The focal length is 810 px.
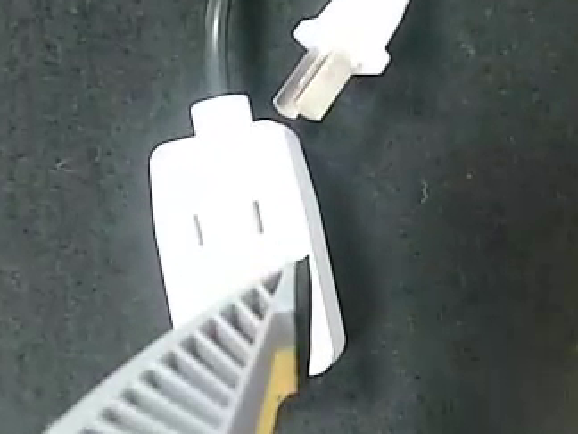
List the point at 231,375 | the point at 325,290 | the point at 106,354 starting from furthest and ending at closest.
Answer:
1. the point at 106,354
2. the point at 325,290
3. the point at 231,375

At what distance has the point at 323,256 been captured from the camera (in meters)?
0.160

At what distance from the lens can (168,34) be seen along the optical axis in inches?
6.99

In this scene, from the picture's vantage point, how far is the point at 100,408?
0.097 meters

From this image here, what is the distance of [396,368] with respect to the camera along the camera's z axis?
6.57 inches

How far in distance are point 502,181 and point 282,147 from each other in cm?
4.8

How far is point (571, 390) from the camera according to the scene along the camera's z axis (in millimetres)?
162

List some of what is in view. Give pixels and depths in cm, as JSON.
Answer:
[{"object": "white outlet socket", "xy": [241, 215], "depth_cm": 15.3}, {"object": "loose two-prong plug", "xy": [354, 36], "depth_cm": 15.5}]

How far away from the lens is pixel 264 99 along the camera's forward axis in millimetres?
174

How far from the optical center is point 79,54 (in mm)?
180

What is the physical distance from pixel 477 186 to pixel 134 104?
76mm

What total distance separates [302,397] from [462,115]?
0.067 m

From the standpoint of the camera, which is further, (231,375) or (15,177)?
(15,177)

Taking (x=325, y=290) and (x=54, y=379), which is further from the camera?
(x=54, y=379)

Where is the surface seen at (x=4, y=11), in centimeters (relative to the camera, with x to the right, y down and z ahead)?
(-6.3, -4.6, 18.3)

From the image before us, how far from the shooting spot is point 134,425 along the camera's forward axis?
94mm

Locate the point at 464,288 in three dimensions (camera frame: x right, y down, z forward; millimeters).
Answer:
(36, 15, 166)

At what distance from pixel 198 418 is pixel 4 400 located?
0.318 ft
